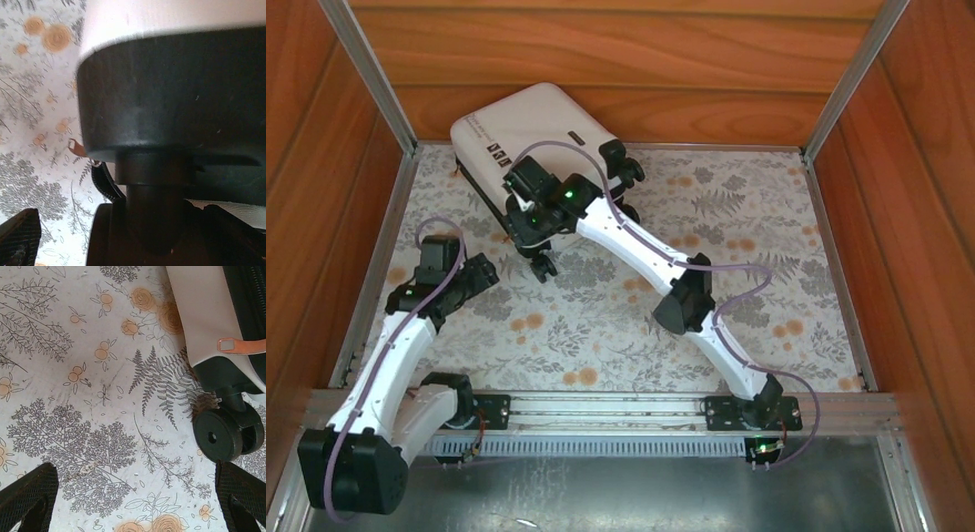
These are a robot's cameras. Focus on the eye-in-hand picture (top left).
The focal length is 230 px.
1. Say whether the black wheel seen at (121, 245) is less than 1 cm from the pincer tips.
Nope.
